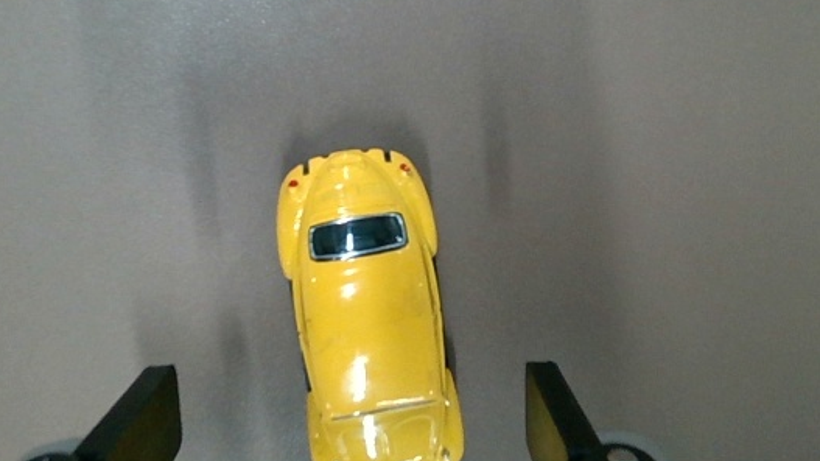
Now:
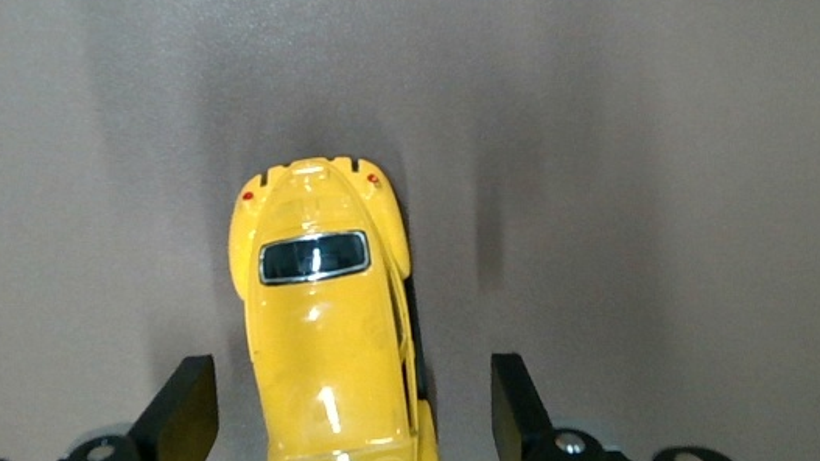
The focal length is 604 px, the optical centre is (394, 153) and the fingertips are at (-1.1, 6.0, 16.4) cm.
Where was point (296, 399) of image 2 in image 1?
[342, 362]
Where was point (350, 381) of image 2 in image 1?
[391, 345]
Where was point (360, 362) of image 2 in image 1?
[400, 328]
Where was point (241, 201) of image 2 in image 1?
[287, 188]
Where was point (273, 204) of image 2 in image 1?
[317, 191]
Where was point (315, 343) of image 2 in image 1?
[360, 311]
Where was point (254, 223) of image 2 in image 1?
[300, 208]
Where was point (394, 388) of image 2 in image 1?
[429, 351]
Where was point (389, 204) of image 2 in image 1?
[419, 190]
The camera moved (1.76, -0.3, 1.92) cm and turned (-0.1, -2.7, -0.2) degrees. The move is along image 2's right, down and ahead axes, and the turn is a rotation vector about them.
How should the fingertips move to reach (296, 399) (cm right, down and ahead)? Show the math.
Same point in image 1: (342, 362)
Lens distortion: small
With the camera's turn undone = (342, 362) rotated by (0.1, 2.7, 0.2) degrees = (370, 360)
Shift in x = 370 − 296 = 74 px
Pixels from centre = 370 − 394 = -24 px
Depth = (focal length × move right − pixels from centre × move ahead) / shift = (604 × 1.76 − (-24) × 1.92) / 74 = (1063.04 − (-46.08)) / 74 = 1109.12 / 74 = 15.0 cm
Right of the camera = (x − centre x) × depth / focal length = (296 − 394) × 15.0 / 604 = -2.4 cm
Down from the camera = (y − centre y) × depth / focal length = (399 − 153) × 15.0 / 604 = 6.1 cm
Offset = (right, down, depth) − fingertips = (-2.4, 6.1, 15.0) − (-1.1, 6.0, 16.4) = (-1.3, 0.1, -1.4) cm
Between the fingers? yes
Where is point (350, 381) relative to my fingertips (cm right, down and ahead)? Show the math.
Same point in image 1: (391, 345)
Lens distortion: small
With the camera's turn undone = (391, 345) rotated by (0.1, 2.7, 0.2) degrees = (419, 344)
Shift in x = 419 − 350 = 69 px
Pixels from centre = 419 − 394 = 25 px
Depth = (focal length × move right − pixels from centre × move ahead) / shift = (604 × 1.76 − 25 × 1.92) / 69 = (1063.04 − 48) / 69 = 1015.04 / 69 = 14.7 cm
Right of the camera = (x − centre x) × depth / focal length = (350 − 394) × 14.7 / 604 = -1.1 cm
Down from the camera = (y − centre y) × depth / focal length = (381 − 153) × 14.7 / 604 = 5.5 cm
Offset = (right, down, depth) − fingertips = (-1.1, 5.5, 14.7) − (-1.1, 6.0, 16.4) = (0.0, -0.5, -1.7) cm
Between the fingers? yes
